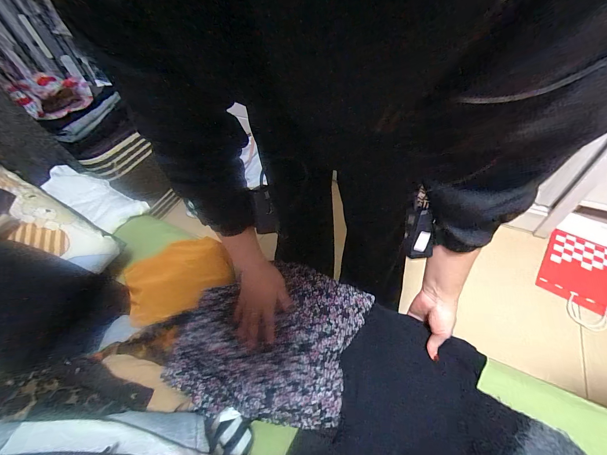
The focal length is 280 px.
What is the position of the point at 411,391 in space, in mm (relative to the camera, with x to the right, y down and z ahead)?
(172, 264, 441)

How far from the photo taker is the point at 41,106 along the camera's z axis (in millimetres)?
929

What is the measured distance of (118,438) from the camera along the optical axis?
1.021 feet

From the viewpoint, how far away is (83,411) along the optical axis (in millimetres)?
342

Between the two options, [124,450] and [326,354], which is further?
[326,354]

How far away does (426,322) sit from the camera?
1.497 ft

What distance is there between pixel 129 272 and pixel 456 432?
26.83 inches

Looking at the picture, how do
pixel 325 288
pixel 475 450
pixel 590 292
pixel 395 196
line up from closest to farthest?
pixel 475 450
pixel 325 288
pixel 395 196
pixel 590 292

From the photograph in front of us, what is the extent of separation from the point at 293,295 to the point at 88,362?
13.19 inches

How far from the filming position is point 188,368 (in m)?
0.407

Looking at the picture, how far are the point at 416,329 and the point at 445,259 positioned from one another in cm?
17.0

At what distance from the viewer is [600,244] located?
102.7 centimetres

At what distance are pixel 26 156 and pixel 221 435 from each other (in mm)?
916

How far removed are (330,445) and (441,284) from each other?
28.8cm

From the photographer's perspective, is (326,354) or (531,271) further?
(531,271)

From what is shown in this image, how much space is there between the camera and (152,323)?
530 millimetres

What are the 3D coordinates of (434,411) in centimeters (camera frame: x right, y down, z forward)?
(19.8, 27.8, 41.6)

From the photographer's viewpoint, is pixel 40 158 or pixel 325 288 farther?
pixel 40 158

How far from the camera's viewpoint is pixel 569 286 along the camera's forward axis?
3.153 ft

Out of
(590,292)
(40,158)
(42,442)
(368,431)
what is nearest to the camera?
(42,442)

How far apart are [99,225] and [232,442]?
0.623m

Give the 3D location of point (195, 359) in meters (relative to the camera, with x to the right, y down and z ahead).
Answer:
(-0.166, 0.202, 0.422)

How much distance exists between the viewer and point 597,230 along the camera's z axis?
1044mm
